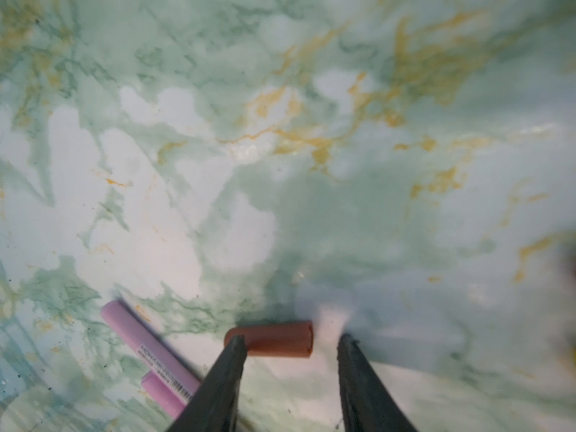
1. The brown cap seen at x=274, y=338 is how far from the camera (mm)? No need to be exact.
Looks like 102 millimetres.
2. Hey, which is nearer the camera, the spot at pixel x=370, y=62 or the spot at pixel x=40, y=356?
The spot at pixel x=370, y=62, by the look of it.
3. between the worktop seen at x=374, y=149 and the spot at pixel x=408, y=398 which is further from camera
I think the spot at pixel x=408, y=398.
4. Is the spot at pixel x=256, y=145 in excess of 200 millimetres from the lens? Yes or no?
No.
